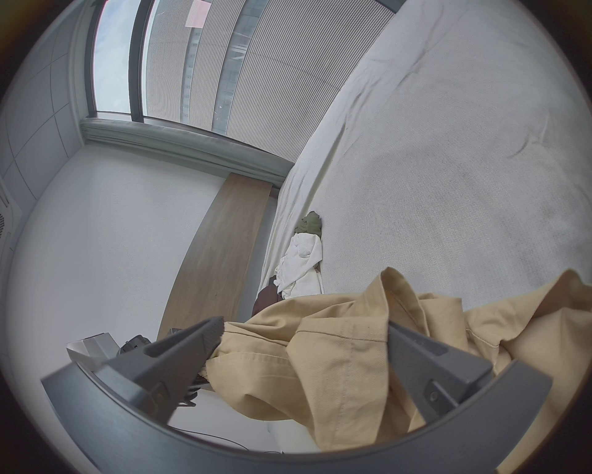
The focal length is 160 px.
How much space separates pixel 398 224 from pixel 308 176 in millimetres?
545

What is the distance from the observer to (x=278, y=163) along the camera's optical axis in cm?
118.9

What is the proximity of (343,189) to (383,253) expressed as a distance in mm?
206

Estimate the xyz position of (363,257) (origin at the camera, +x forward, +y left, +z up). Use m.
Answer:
(0.238, -0.107, -0.031)

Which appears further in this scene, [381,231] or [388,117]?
[388,117]

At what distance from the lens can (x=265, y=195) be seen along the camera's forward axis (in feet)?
4.19

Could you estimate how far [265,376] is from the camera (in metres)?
0.11

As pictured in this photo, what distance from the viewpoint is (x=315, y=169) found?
0.60 meters

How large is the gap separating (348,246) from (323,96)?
1.09 meters

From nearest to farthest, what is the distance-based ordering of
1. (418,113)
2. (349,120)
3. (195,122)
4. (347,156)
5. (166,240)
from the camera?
(418,113) → (347,156) → (349,120) → (166,240) → (195,122)

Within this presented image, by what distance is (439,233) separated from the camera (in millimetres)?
134

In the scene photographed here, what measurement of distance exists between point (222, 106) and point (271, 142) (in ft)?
1.56

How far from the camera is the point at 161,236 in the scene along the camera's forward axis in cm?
86.7

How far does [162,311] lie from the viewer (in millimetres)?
672

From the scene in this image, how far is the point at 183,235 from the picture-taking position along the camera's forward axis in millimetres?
940

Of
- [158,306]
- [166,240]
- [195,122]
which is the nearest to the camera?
[158,306]

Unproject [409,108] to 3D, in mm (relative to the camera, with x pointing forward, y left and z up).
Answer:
(198, -204, 232)

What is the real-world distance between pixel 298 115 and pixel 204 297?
1.31m

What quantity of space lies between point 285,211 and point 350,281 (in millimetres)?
671

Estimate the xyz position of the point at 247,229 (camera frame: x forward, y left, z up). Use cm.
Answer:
(107.0, 32.9, 5.4)

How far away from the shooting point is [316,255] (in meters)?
0.35

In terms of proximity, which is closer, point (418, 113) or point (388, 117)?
point (418, 113)

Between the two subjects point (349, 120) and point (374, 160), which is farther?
point (349, 120)
